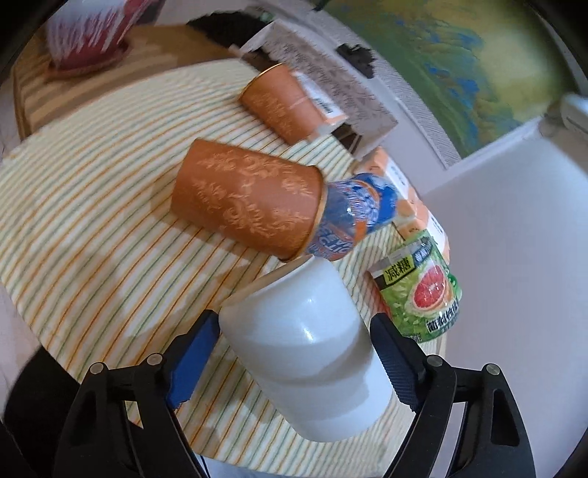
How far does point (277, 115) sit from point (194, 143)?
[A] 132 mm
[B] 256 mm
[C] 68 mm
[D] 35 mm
A
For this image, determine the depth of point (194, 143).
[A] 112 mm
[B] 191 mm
A
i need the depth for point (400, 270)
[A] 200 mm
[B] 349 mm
A
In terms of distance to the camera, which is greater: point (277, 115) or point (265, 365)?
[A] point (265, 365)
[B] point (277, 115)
B
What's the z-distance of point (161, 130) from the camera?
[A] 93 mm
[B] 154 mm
B
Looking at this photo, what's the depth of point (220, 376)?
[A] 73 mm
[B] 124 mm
B
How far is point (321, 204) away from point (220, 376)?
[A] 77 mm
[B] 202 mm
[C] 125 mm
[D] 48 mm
C
